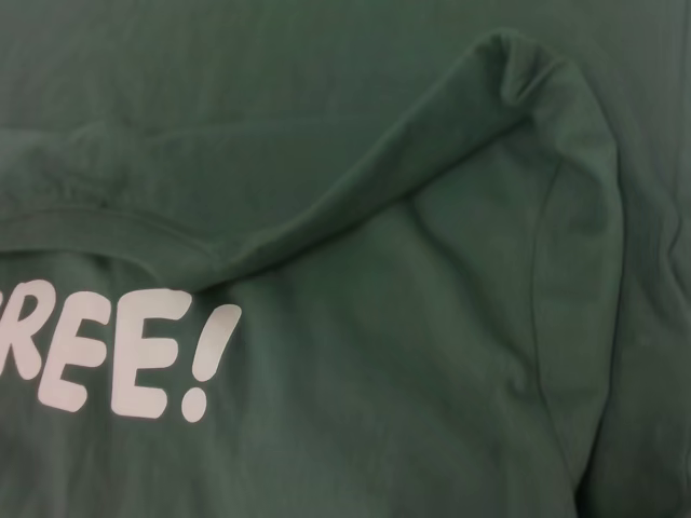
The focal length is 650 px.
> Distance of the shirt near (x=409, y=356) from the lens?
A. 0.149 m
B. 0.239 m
B
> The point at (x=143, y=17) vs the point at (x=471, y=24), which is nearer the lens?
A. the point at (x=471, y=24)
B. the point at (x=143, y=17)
A
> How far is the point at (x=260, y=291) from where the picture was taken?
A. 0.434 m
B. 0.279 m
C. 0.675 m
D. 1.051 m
B
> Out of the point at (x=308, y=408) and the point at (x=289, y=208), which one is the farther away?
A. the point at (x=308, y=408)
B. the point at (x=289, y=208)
B
